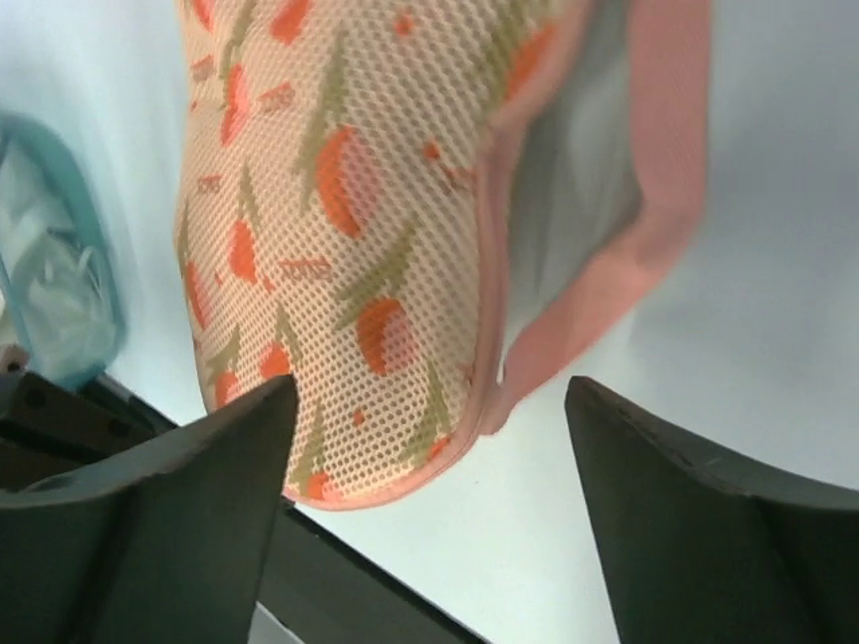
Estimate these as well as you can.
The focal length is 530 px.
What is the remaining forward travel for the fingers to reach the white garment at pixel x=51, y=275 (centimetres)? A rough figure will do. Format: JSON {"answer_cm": 21}
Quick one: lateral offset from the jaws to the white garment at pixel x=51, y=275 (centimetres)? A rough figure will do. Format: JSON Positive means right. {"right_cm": -31}
